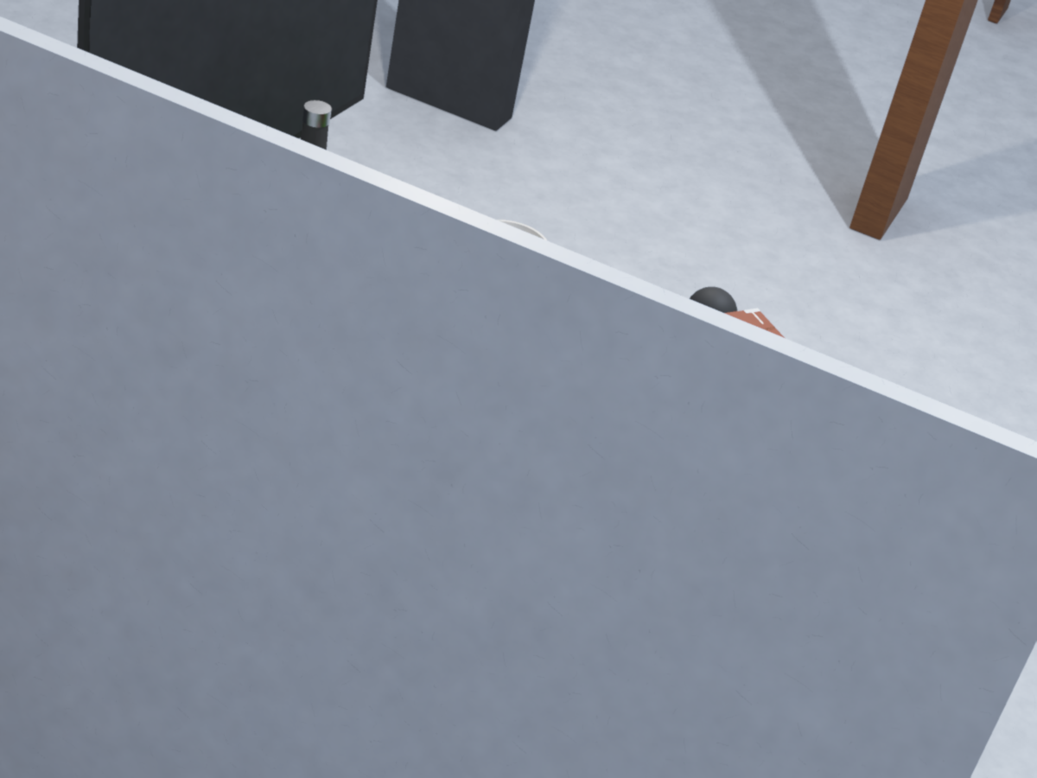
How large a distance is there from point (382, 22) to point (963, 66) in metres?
1.598

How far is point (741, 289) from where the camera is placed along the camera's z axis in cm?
382.1

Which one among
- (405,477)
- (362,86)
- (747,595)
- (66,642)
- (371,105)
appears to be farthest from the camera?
(371,105)

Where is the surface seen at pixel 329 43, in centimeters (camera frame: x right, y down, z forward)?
(-24.0, -43.8, 230.7)

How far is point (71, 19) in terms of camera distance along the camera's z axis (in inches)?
167.22

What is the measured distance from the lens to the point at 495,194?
12.974 ft

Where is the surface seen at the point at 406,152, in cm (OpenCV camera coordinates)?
(-24.8, -52.4, 403.0)

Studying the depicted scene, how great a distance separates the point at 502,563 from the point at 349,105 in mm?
1026

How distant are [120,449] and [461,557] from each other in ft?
1.188

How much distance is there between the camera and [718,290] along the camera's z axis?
7.528 ft

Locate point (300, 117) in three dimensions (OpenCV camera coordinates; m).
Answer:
(-0.279, -0.347, 2.321)

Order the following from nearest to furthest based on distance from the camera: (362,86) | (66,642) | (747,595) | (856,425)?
(856,425), (747,595), (66,642), (362,86)

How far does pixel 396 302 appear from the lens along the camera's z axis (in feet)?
4.876

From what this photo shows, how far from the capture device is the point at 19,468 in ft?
5.908

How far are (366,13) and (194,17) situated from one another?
394 millimetres

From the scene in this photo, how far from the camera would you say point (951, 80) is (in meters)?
4.836

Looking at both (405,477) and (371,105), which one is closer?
(405,477)

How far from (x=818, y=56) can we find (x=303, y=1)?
2841mm

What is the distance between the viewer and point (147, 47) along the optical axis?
1.953m

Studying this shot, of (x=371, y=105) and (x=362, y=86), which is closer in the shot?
(x=362, y=86)

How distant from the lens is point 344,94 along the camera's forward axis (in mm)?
2402

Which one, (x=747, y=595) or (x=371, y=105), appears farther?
(x=371, y=105)

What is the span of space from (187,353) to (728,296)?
88.1 centimetres
